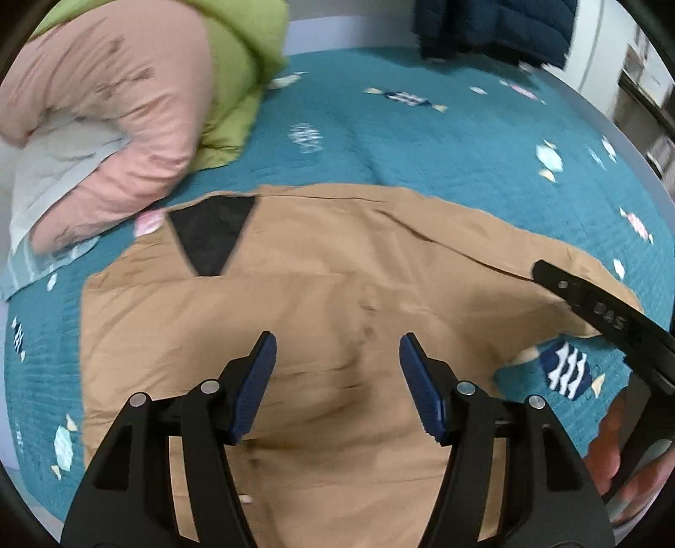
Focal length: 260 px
> Please report the distance between the lens and the tan jacket at (319, 302). Write numbers in words.
twenty-two centimetres
> How far away does the bed at (443, 140) sit from the point where this was shot? Write numbers in words.
thirty-five centimetres
> What's the range from the camera to the spot at (375, 280)? Write numbers in words.
twenty-three centimetres
> Kindly provide the distance between the tan jacket at (319, 302) and the bed at (443, 140). Write numbers in words.
thirty-three centimetres
> In this photo, does the spot at (449, 240) lie less than 16 centimetres from the point the shot was taken from? Yes or no?
no
